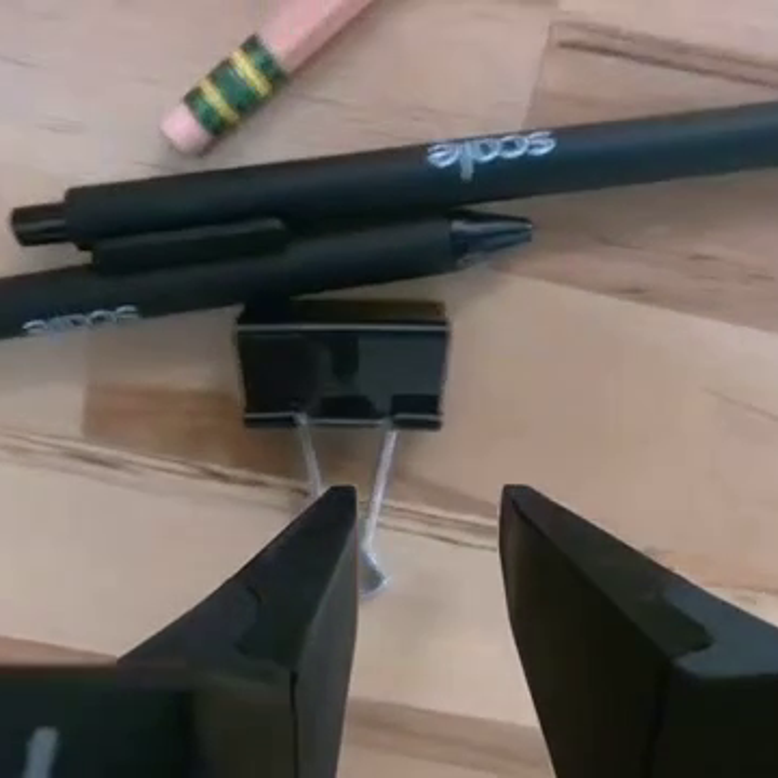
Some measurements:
If the black clip located at (340, 361) were nudged slightly to the right from the camera's view, would the black clip located at (340, 361) and the pink eraser located at (186, 130) end up further apart or closer together? further apart
A vertical line starts at the photo's centre and slides sideways. To cross the pink eraser located at (186, 130) before reaching a side edge, which way should it slide, left or right? left
Sorting by position in the frame with the lowest in the image listed first, which of the pink eraser located at (186, 130) or the black clip located at (340, 361) comes first? the black clip
Plotting raw top-origin pixel (x, y) centers on a standard y-up chart, which point sits nearer the chart's bottom, the pink eraser located at (186, 130) or the black clip located at (340, 361)? the pink eraser
